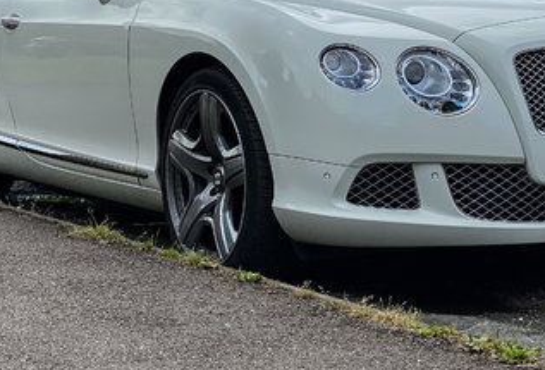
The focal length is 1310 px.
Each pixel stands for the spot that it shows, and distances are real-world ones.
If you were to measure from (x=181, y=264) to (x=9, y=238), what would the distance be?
912 mm

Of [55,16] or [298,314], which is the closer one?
[298,314]

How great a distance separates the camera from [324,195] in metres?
4.37

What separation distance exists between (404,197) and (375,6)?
688mm

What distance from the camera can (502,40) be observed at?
170 inches

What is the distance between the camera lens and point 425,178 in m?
4.32

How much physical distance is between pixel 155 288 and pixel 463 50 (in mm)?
1274

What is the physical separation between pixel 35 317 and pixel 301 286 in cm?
107

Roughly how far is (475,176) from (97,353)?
4.84 feet

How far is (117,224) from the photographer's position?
20.5 feet

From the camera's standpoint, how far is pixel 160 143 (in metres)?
5.10

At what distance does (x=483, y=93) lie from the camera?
4256mm

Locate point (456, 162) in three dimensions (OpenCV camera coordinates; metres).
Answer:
(0.60, -0.07, 4.28)

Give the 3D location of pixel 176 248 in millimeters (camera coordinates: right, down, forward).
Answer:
(-366, 241, 5028)

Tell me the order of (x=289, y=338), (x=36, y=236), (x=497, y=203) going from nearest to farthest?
(x=289, y=338)
(x=497, y=203)
(x=36, y=236)

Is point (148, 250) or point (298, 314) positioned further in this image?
point (148, 250)

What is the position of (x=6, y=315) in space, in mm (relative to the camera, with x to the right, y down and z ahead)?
(-784, 384, 3930)

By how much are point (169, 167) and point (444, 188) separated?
1225 millimetres

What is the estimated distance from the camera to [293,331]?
3.73m

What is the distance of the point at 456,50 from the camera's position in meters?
4.28

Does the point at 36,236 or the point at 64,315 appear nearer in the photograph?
the point at 64,315

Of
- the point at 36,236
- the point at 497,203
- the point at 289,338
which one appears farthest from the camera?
the point at 36,236

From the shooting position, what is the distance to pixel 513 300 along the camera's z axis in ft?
15.0
